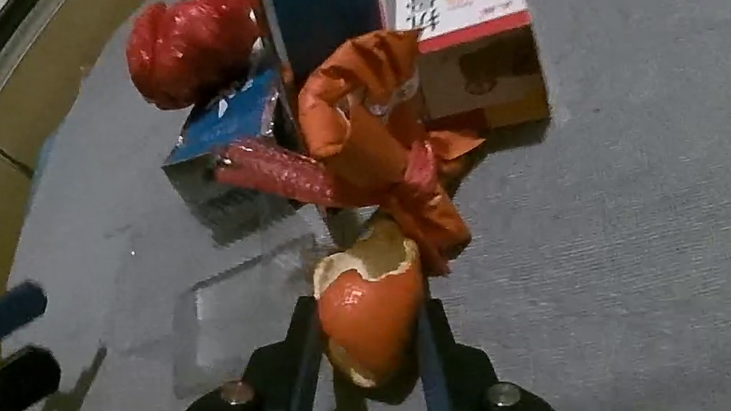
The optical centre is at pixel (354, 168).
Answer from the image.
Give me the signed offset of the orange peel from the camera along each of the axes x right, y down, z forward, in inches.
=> (0.1, 1.3, 4.3)
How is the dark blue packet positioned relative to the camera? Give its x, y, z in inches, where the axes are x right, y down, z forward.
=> (-0.4, -2.2, 4.8)
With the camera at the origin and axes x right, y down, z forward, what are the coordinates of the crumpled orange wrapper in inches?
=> (0.2, -0.6, 4.9)
